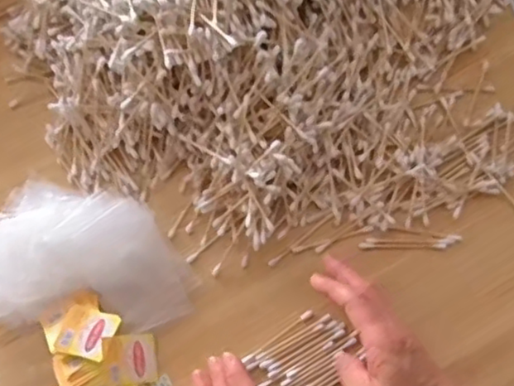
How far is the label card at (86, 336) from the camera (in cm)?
49.1
